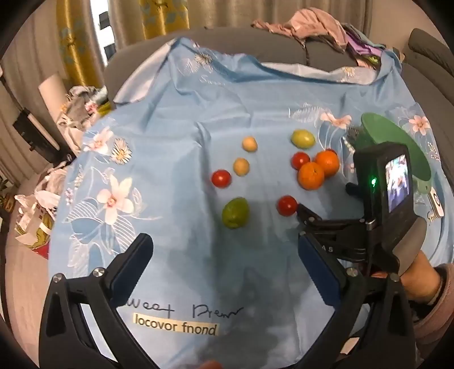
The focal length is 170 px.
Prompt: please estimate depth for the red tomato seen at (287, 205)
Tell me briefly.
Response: The range from the camera to the red tomato seen at (287, 205) is 0.218 m.

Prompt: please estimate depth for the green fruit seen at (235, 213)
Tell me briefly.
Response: The range from the camera to the green fruit seen at (235, 213) is 0.205 m.

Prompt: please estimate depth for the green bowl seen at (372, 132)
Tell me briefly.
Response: The range from the camera to the green bowl seen at (372, 132) is 0.220 m.

